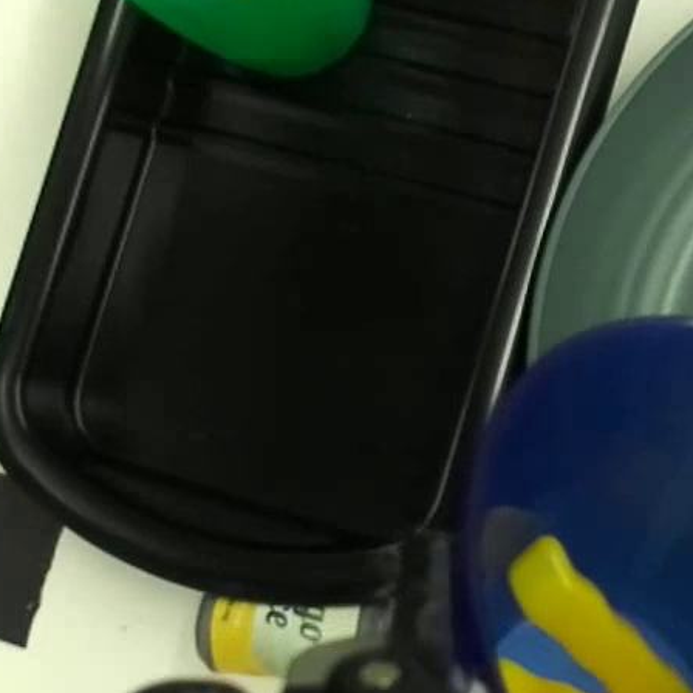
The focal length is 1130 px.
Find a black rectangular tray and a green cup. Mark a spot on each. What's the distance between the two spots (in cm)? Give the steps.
Black rectangular tray: at (263, 320), depth ≈ 34.6 cm
Green cup: at (277, 22), depth ≈ 30.1 cm
Offset across the image ≈ 7.5 cm
Depth offset = 34.6 - 30.1 = 4.5 cm
Straight-line distance = sqrt(offset across the image^2 + depth offset^2) = sqrt(7.5^2 + 4.5^2) = 8.7 cm
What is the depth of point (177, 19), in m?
0.29
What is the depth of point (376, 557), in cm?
30.9
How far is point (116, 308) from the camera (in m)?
0.35
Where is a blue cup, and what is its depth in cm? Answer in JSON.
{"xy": [682, 447], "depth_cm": 18.2}
